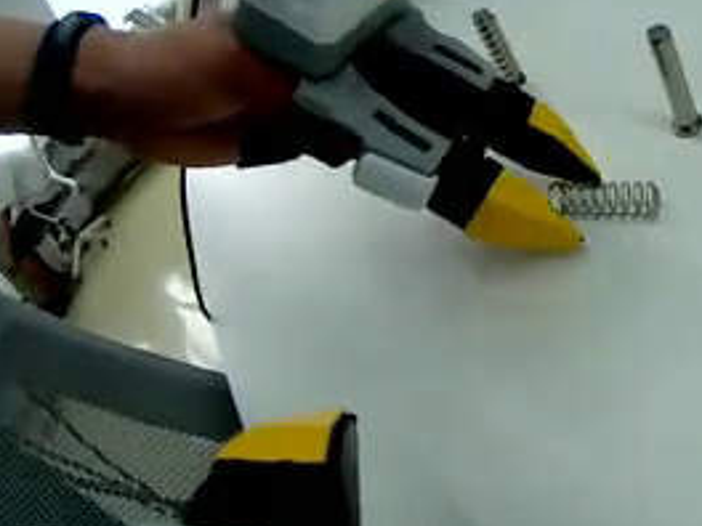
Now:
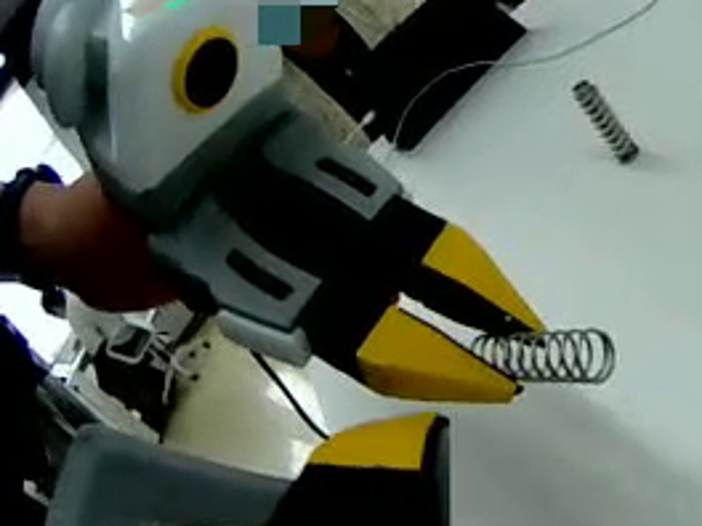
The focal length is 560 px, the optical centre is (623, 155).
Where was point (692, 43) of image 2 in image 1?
out of view
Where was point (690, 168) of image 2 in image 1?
[567, 101]
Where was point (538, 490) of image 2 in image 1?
[389, 376]
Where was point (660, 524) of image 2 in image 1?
[491, 414]
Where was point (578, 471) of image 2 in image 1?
[425, 361]
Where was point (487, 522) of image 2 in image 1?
[342, 403]
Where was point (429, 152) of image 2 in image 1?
hidden
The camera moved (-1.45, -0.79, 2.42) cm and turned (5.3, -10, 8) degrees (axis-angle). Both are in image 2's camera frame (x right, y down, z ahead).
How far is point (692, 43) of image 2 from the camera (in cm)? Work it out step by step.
Same point in image 1: out of view, so can't triangulate
Estimated depth ≈ 42.6 cm
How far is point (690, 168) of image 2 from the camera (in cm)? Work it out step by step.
Same point in image 1: (567, 101)
Lens distortion: small
Without the rotation = (567, 101) rotated by (-5.3, 10, -8) degrees = (661, 154)
Shift in x = 661 − 690 = -29 px
Pixels from centre = 661 − 623 = 38 px
Depth = (focal length × move right − pixels from centre × move ahead) / shift = (560 × (-1.45) − 38 × 2.42) / (-29) = (-812 − 91.96) / (-29) = -903.96 / (-29) = 31.2 cm
